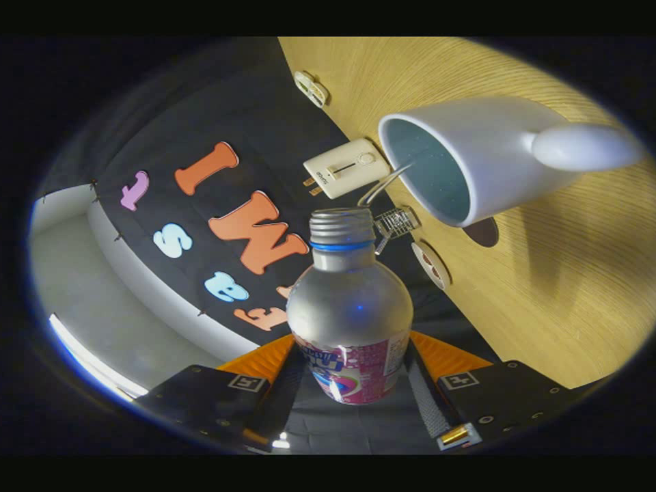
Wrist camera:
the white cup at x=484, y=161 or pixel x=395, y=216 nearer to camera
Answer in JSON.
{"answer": "white cup at x=484, y=161"}
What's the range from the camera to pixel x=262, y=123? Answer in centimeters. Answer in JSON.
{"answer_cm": 62.9}
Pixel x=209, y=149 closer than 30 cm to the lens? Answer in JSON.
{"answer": false}
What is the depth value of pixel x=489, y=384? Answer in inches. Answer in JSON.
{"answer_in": 2.0}
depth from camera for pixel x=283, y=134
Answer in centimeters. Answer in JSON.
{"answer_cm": 65.8}
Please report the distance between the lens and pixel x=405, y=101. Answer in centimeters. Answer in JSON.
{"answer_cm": 18.2}
